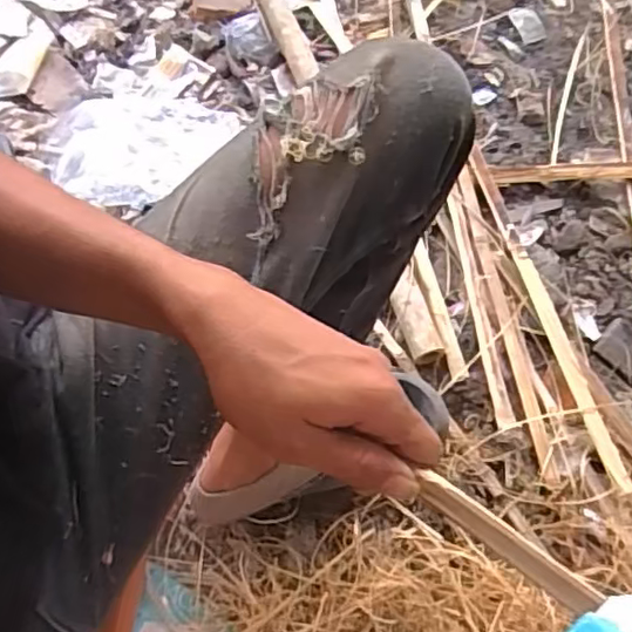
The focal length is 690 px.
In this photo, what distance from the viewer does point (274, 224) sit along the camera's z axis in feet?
1.546

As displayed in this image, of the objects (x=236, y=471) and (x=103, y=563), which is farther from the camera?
(x=236, y=471)

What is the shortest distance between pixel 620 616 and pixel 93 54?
42.14 inches

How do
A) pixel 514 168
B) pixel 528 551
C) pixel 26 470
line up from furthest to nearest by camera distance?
pixel 514 168, pixel 26 470, pixel 528 551

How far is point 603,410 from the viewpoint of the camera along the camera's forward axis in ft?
2.759

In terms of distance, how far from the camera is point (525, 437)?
2.772 ft

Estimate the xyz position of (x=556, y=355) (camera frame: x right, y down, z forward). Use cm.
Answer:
(30.0, 5.0, 87.1)

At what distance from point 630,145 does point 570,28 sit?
24.9 cm

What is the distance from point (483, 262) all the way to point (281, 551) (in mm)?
462

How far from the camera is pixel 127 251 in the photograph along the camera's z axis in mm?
340

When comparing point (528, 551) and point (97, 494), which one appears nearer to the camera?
point (528, 551)

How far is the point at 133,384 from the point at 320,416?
0.709 ft

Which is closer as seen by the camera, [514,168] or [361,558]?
[361,558]

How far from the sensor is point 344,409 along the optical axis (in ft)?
1.050

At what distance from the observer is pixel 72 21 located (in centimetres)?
109.3

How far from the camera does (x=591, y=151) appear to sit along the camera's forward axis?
1.064 meters

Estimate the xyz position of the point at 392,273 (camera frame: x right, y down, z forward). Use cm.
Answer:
(6.2, -3.4, 56.8)

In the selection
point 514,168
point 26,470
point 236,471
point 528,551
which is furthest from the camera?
point 514,168

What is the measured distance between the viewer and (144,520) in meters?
0.487

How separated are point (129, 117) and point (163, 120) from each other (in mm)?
54

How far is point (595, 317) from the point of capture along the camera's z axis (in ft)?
3.089

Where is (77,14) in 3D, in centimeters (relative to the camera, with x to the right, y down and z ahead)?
(-38.7, -48.8, 109.8)

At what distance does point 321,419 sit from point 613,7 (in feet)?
3.866
